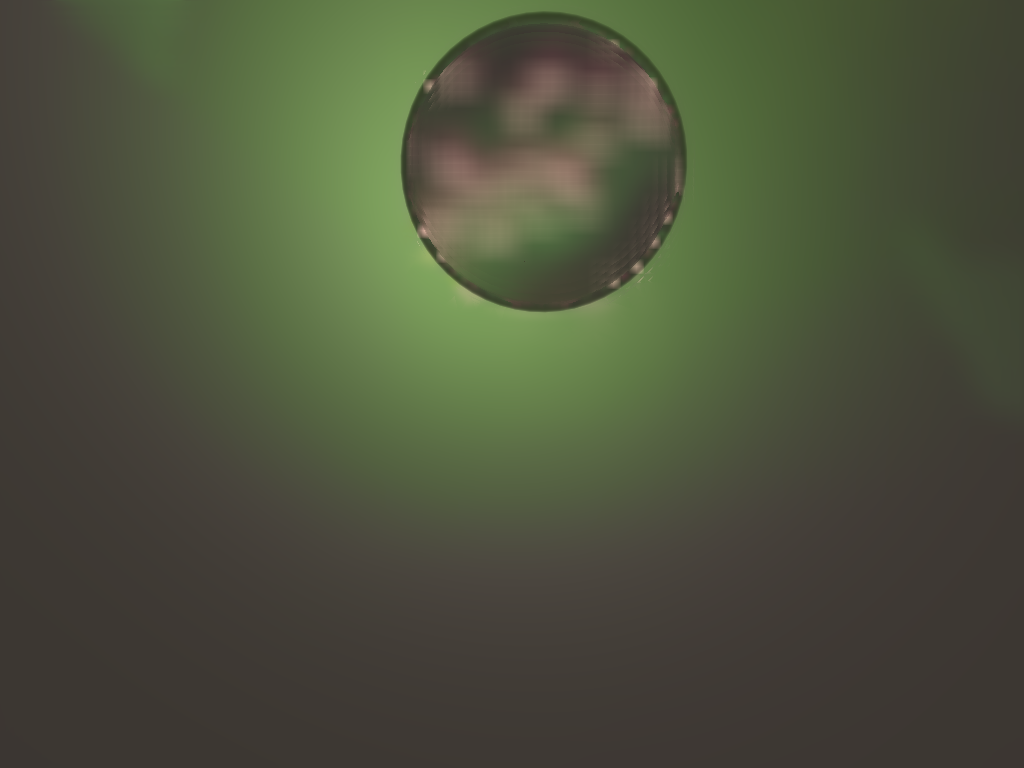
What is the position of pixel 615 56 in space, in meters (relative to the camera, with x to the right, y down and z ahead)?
(0.024, -0.077, 0.162)

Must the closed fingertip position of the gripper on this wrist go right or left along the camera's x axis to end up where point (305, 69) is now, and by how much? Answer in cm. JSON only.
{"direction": "left", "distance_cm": 1.9}

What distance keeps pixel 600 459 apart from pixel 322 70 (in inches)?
2.33

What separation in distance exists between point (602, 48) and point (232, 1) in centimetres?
12.4

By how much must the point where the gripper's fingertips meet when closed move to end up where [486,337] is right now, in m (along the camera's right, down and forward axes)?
(0.000, -0.024, -0.039)

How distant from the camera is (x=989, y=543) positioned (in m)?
0.045

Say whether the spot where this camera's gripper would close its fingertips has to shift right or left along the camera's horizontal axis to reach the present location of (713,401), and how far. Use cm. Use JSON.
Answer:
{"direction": "right", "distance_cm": 3.0}

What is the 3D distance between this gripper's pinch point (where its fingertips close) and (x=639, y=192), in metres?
0.073

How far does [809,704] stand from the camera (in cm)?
3.9

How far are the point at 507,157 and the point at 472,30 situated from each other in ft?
0.094

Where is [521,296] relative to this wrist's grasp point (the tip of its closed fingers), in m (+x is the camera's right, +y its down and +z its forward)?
(0.007, -0.038, 0.009)

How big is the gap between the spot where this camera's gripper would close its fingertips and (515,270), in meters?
0.045

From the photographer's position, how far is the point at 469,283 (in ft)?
0.575

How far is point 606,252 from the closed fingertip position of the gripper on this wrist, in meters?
0.057

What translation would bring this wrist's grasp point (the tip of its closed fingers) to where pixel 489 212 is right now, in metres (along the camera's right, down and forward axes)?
(-0.001, -0.058, 0.003)

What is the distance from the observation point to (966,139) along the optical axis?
0.223 ft

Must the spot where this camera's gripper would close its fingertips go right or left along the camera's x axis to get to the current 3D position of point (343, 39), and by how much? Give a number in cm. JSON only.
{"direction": "left", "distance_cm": 1.7}
